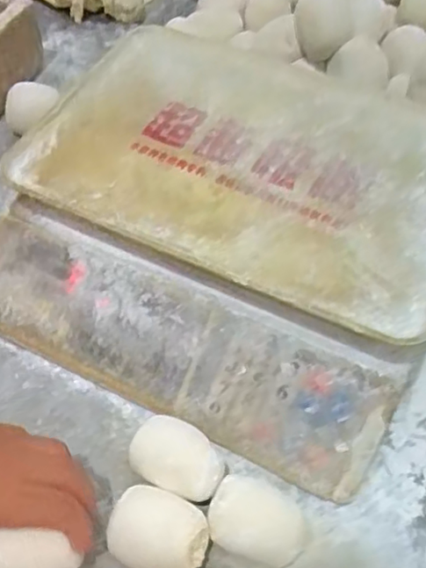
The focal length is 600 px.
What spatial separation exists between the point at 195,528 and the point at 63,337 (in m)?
0.18

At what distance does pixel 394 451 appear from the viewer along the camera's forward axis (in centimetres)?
44.6

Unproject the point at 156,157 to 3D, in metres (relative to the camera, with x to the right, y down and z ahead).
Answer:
(-0.045, -0.097, 0.484)

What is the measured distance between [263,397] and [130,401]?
10.4 centimetres

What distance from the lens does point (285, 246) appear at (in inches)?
17.04

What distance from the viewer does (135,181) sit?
46.9 cm

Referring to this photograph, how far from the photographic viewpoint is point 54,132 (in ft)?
1.63

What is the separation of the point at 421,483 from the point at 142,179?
0.998 feet

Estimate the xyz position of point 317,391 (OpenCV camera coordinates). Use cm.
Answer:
(7.0, 7.3, 40.8)

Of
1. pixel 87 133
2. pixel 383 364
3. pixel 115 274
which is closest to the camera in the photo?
pixel 383 364

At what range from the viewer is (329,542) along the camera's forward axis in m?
0.40

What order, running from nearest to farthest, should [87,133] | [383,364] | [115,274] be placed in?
[383,364] < [115,274] < [87,133]

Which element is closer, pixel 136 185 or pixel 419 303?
pixel 419 303

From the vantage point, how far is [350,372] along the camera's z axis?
0.40m

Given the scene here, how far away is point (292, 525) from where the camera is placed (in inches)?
14.53

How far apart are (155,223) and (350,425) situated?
19.6 centimetres

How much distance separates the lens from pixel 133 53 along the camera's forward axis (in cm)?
56.8

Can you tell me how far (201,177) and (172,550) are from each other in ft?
0.89

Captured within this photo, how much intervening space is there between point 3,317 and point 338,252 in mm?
262

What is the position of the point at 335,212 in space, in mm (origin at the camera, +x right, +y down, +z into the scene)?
(86, -49, 454)

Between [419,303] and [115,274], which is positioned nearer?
[419,303]

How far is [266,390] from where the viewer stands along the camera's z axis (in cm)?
41.7

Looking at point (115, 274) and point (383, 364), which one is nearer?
point (383, 364)
